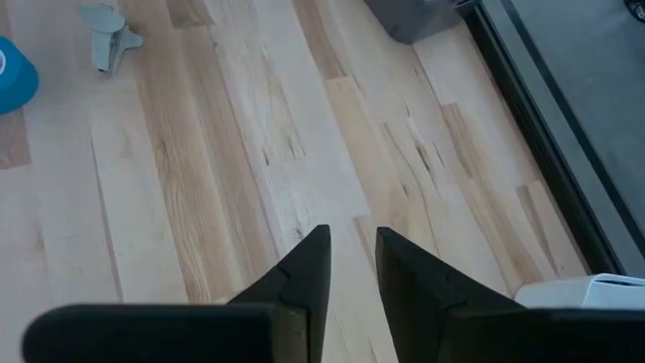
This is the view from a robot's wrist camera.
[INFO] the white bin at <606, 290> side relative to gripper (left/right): Right.
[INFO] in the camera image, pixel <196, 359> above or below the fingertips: Below.
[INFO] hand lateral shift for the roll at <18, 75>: 25.2 cm left.
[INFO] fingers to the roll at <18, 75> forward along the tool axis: 17.6 cm.
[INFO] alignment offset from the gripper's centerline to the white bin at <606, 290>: 24.4 cm right, 13.9 cm down.
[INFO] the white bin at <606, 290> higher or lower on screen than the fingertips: Lower.
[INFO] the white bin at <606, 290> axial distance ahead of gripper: 14.5 cm.
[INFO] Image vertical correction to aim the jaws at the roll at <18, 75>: Up.
